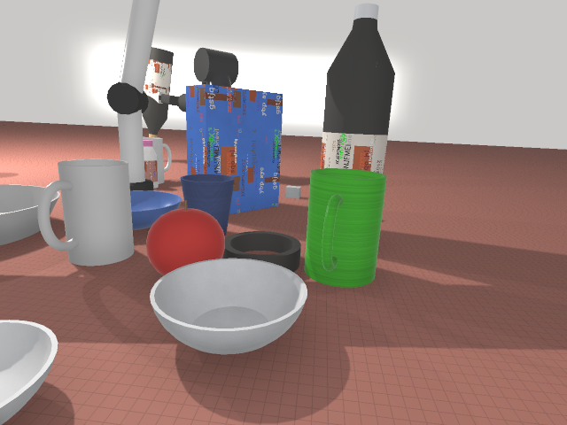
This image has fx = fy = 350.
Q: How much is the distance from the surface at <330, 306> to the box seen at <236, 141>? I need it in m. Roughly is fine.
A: 0.37 m
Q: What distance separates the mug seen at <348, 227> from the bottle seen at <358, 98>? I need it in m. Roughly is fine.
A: 0.18 m
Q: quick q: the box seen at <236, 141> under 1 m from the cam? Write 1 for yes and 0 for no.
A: 1
